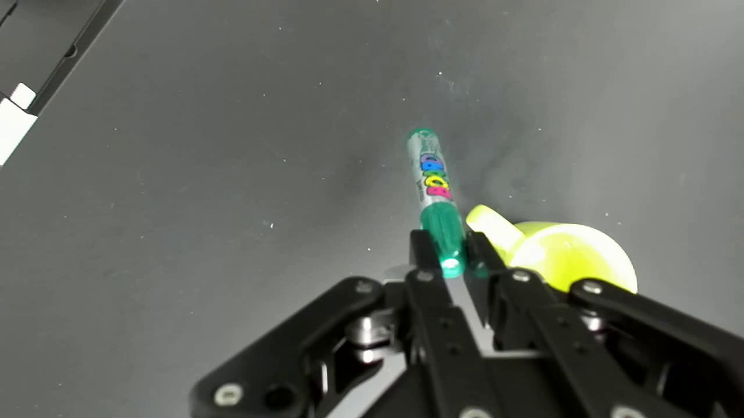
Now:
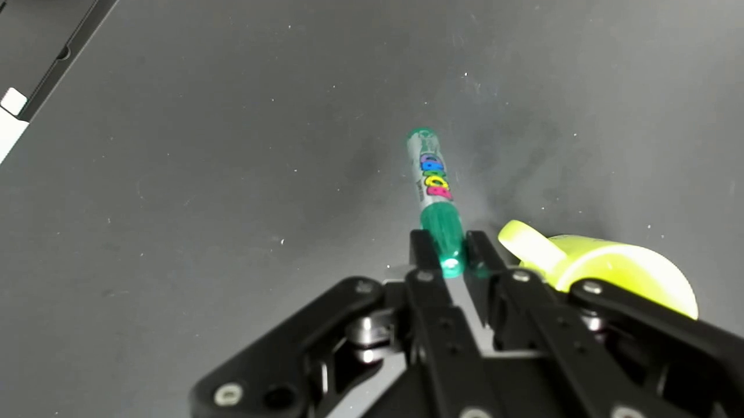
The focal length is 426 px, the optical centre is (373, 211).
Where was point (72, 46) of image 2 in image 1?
[79, 45]
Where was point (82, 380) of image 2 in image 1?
[85, 354]
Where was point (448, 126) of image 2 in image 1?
[424, 121]
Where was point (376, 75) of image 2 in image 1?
[359, 74]
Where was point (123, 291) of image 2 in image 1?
[125, 271]
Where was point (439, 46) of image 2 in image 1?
[416, 48]
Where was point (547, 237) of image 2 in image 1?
[511, 221]
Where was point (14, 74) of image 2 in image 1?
[20, 71]
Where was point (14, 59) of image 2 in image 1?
[23, 56]
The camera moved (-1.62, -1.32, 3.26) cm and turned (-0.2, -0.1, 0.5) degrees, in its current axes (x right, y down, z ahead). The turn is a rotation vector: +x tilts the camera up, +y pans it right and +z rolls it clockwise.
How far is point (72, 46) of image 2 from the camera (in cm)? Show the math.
Same point in image 1: (79, 45)
Lens distortion: small
With the camera's turn undone = (79, 45) rotated by (0.2, 0.1, -0.5) degrees = (78, 46)
Parallax in x = 78 - 72 = 6 px, too small to triangulate
Estimated depth ≈ 52.8 cm
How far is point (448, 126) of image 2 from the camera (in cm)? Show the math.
Same point in image 1: (424, 121)
Lens distortion: small
With the camera's turn undone = (424, 121) rotated by (0.2, 0.1, -0.5) degrees = (424, 119)
Parallax in x = 424 - 448 = -24 px
Pixels from centre = 424 - 373 = 51 px
Depth = (focal length * move right - pixels from centre * move ahead) / parallax = (426 * (-1.62) - 51 * 3.26) / (-24) = (-690.12 - 166.26) / (-24) = -856.38 / (-24) = 35.7 cm
